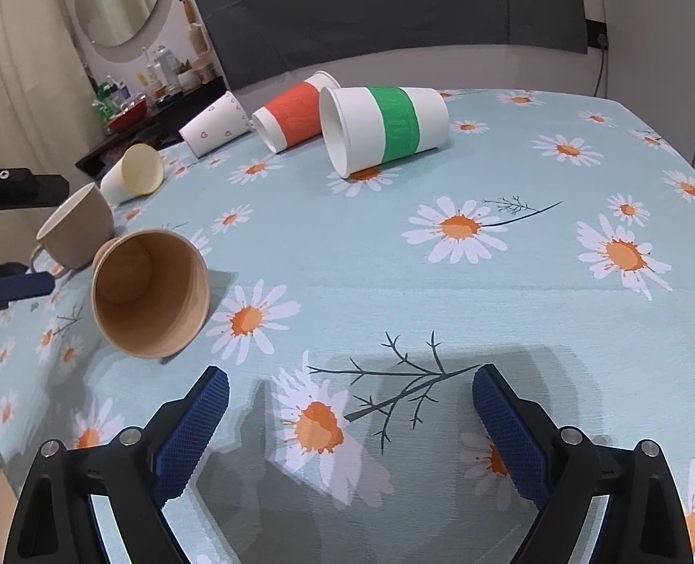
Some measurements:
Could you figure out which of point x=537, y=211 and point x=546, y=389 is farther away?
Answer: Point x=537, y=211
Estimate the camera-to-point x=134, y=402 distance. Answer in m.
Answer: Around 0.147 m
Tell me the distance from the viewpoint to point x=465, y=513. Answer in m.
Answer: Around 0.085 m
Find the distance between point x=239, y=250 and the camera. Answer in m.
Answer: Around 0.219 m
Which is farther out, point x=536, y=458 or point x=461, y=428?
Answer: Point x=461, y=428
